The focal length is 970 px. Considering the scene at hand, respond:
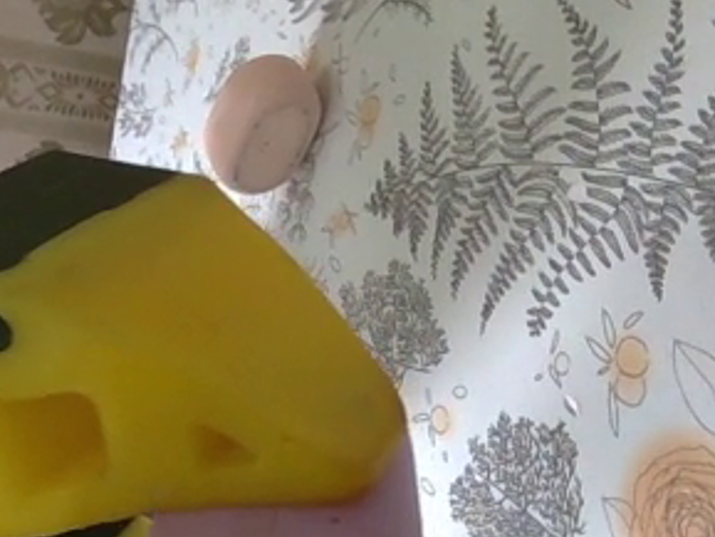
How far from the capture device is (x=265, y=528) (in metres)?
0.083

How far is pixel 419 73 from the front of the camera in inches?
13.55

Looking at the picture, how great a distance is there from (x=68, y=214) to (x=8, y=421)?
0.026 meters

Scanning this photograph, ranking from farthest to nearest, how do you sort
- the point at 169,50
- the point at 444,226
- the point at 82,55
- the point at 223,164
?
the point at 82,55, the point at 169,50, the point at 223,164, the point at 444,226

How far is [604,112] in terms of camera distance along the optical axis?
26.9cm

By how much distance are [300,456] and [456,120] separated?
0.251 metres

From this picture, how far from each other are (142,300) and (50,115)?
26.00 inches

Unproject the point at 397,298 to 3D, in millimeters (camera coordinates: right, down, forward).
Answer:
(13, 10, 345)

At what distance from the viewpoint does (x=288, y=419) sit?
0.084 m

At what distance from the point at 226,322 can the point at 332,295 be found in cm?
29.1

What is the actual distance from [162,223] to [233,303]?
0.53 inches

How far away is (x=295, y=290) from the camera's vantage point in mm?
101

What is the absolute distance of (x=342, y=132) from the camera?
38.5 cm

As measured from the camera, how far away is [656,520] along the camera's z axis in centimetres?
24.4

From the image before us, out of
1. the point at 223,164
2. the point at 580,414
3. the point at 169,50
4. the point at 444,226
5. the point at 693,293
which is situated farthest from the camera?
the point at 169,50

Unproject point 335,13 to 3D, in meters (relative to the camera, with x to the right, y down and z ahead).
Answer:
(-0.010, -0.105, 0.399)

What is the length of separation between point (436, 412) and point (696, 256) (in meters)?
0.109

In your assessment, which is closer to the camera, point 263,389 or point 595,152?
point 263,389

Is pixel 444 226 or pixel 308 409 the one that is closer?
pixel 308 409

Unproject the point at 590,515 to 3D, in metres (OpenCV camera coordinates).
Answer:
(0.060, 0.065, 0.261)

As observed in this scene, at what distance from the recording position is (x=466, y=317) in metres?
0.312

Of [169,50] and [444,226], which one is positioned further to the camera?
[169,50]

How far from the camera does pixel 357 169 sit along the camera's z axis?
373 mm
